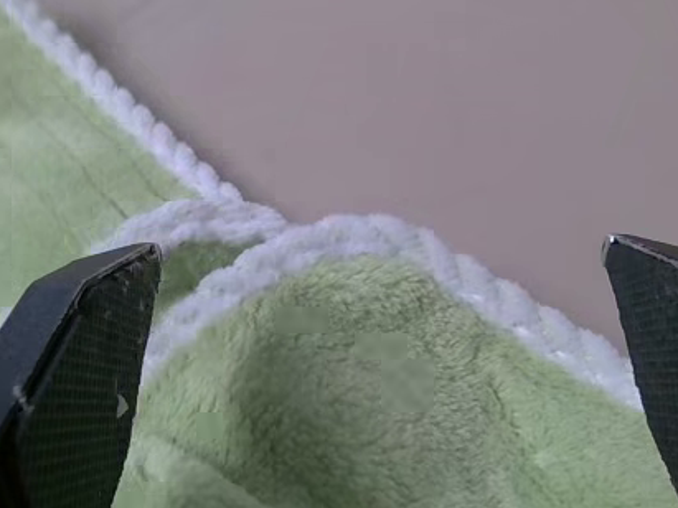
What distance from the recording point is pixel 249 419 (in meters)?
0.113

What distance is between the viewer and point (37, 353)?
0.065 metres

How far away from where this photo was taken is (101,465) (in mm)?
78

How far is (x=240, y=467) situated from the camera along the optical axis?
110 millimetres

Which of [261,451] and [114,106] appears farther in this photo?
[114,106]

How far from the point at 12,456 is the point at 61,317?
1.6 centimetres

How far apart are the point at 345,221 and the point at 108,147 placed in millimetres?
79

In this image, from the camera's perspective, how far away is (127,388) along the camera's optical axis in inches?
3.44

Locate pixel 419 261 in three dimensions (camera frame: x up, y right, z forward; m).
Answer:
(-0.002, 0.017, 0.138)

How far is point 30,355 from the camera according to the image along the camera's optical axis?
6.5 cm

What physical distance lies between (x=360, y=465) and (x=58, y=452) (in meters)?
0.056

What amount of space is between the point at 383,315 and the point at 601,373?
0.137 feet

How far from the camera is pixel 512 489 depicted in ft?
0.360

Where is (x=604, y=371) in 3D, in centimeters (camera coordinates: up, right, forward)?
(-2.2, 4.9, 12.3)

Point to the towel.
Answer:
(347, 411)

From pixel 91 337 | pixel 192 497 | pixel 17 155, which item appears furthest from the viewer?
pixel 17 155

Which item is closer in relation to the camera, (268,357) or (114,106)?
(268,357)

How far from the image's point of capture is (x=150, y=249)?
0.099 m
